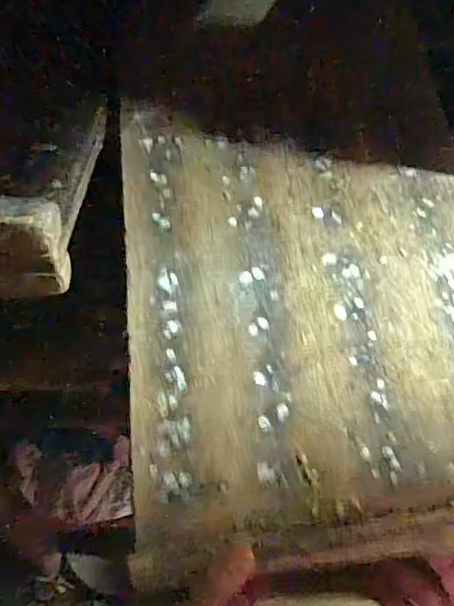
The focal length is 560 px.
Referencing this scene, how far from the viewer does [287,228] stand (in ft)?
1.636

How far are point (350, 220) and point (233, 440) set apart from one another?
222mm

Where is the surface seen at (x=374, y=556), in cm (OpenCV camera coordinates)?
(10.2, 17.4, 37.5)

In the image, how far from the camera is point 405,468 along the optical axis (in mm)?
405

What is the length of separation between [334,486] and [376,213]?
0.244 meters

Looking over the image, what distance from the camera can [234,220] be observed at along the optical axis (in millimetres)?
502

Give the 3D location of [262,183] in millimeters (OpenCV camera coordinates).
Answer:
(33, -108, 519)

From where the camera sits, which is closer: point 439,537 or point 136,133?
point 439,537

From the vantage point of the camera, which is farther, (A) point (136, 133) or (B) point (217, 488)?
(A) point (136, 133)

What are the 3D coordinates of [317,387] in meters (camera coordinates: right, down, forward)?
(0.071, 0.066, 0.433)

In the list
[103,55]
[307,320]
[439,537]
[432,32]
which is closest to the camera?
[439,537]

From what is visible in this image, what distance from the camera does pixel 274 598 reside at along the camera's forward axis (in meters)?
0.429

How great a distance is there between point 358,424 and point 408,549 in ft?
0.306

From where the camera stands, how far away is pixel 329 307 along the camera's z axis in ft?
1.520

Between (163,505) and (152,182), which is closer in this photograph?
(163,505)

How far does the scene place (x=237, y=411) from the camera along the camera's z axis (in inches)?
16.70

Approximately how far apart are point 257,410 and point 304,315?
3.52 inches

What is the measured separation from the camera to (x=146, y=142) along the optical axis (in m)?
0.540

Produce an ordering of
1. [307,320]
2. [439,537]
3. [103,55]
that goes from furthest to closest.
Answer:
[103,55] > [307,320] > [439,537]

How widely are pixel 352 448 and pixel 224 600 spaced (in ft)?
0.450

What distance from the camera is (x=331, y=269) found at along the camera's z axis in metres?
0.480

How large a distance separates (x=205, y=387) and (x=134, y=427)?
60 mm

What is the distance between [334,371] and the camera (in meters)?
0.439
